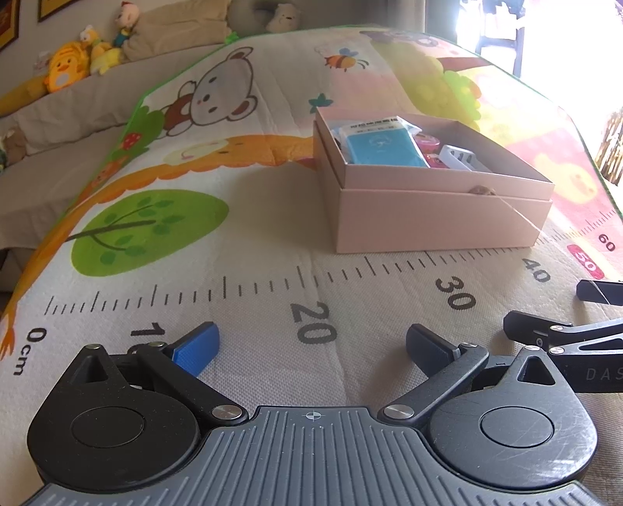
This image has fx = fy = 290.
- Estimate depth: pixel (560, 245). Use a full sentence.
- The z-distance from the camera to pixel (560, 245) is 9.0 in.
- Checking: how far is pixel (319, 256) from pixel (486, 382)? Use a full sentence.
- Going straight from pixel (319, 256) to pixel (486, 382) covers 5.8 in.
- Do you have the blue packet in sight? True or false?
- True
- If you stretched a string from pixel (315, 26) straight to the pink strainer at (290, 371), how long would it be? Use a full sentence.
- I don't see the pink strainer anywhere in the frame.
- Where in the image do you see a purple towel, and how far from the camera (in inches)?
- I can't spot any purple towel.
